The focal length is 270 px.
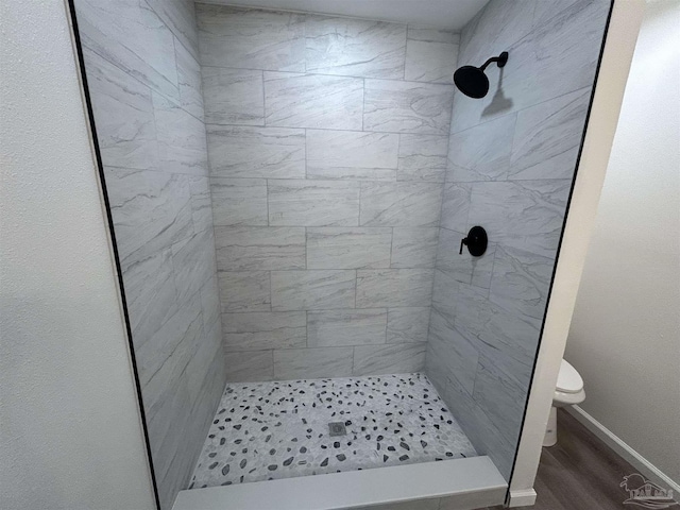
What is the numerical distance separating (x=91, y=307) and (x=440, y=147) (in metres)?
1.92

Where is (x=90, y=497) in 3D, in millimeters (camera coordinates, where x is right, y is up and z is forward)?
(-636, -620, 679)

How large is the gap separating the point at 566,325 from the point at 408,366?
4.16 feet

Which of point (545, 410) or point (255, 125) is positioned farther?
point (255, 125)

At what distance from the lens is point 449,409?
1.81 m

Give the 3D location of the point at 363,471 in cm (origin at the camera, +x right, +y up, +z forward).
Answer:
(12, -109, 134)

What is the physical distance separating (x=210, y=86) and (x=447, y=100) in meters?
1.47

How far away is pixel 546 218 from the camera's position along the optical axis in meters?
1.07

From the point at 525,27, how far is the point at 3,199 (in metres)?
1.81

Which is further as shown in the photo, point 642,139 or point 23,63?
point 642,139

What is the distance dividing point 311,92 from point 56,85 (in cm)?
126

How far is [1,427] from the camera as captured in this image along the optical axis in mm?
456

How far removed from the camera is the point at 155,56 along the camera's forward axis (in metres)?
1.04

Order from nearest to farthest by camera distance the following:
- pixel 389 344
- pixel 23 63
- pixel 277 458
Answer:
pixel 23 63 < pixel 277 458 < pixel 389 344

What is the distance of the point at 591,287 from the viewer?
178 cm

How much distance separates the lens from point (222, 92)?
1.55m

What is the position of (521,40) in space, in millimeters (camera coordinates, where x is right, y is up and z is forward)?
(810, 958, 1188)

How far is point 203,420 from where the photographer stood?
59.6 inches

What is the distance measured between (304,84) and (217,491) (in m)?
2.18

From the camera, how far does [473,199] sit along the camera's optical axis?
1532 mm

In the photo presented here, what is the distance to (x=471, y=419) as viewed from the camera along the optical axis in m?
1.57

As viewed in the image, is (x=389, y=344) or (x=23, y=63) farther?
(x=389, y=344)

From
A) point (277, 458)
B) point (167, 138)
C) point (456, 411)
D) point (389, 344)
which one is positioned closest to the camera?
point (167, 138)
